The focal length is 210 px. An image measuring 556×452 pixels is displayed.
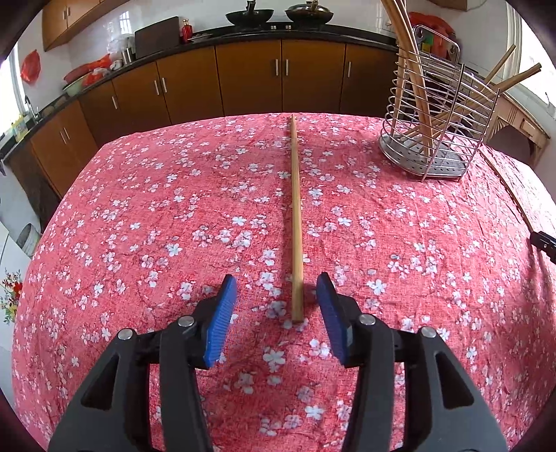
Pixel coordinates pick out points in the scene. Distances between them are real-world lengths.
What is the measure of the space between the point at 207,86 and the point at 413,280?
4.453 ft

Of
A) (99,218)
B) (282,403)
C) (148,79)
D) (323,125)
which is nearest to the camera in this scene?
(282,403)

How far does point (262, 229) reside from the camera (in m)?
0.151

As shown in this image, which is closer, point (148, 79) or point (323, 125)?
point (323, 125)

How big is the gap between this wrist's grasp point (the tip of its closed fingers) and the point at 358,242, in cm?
6.2

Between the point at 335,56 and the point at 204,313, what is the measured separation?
4.461ft

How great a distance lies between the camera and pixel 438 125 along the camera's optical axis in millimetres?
164

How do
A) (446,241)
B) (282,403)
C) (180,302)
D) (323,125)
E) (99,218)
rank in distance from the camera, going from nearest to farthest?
(282,403) < (180,302) < (446,241) < (99,218) < (323,125)

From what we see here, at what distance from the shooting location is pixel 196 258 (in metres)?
0.137

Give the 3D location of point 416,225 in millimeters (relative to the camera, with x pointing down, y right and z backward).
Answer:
(0, 115, -151)

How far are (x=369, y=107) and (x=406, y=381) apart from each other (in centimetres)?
151.5

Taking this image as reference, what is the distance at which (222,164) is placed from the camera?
205mm

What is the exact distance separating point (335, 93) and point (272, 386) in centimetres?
141.4

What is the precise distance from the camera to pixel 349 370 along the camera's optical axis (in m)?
0.091

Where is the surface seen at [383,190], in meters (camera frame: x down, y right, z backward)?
(-0.033, 0.097, -0.178)

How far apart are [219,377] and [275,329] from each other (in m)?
0.042

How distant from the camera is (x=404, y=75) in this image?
0.447ft

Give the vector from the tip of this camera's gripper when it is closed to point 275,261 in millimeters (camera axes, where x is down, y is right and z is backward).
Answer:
(-12, -1, -5)

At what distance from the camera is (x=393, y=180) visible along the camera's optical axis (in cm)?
18.6

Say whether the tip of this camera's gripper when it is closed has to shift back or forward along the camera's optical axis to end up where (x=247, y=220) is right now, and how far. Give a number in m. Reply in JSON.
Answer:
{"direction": "forward", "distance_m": 0.026}

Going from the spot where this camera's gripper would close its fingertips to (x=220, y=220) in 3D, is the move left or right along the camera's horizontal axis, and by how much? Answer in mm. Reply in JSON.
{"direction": "left", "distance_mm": 42}

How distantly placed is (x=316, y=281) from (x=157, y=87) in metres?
1.448

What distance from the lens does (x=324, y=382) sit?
0.088 meters

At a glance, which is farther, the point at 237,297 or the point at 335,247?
the point at 335,247

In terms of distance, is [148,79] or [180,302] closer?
[180,302]

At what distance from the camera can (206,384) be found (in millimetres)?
87

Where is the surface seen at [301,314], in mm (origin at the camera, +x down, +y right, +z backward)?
(50, 13, -112)
